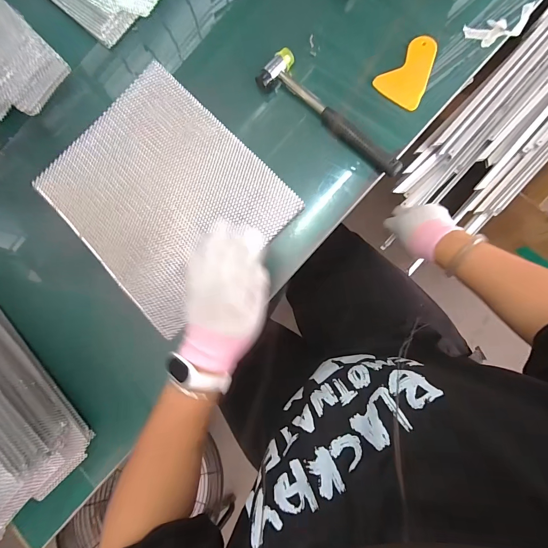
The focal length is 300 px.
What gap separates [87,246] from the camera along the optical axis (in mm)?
460

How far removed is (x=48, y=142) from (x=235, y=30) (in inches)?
28.10

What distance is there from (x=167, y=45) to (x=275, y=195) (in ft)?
3.176

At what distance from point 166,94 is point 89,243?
0.258 m

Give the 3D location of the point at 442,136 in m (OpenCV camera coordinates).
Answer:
(0.317, -0.258, 0.569)

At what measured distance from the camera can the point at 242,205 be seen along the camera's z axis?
1.435ft

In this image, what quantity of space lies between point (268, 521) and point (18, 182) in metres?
0.643

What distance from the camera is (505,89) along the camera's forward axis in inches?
22.29

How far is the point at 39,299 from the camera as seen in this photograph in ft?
1.700

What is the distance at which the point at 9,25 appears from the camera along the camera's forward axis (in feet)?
1.142

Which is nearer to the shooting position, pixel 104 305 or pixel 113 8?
pixel 113 8

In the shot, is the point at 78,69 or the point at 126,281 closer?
the point at 126,281

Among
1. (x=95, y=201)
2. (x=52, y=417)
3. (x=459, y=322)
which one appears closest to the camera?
(x=52, y=417)

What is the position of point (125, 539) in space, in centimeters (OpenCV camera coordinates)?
(-14.3, 25.4, 29.0)

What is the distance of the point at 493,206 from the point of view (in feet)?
1.872

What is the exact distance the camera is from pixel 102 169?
46.5cm

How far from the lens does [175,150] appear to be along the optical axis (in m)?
0.459

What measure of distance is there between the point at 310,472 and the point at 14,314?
1.632 feet

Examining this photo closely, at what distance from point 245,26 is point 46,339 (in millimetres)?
1003

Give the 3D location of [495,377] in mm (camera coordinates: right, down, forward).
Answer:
(181, 85, 248)

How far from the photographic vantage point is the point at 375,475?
9.21 inches

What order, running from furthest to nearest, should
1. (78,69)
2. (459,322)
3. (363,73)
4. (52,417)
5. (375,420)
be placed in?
(459,322)
(363,73)
(78,69)
(52,417)
(375,420)

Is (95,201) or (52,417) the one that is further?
(95,201)
